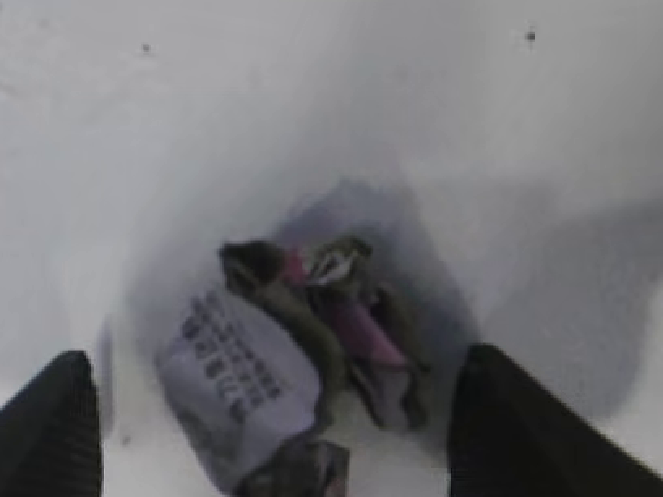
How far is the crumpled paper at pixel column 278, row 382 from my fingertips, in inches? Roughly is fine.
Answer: 1 inch
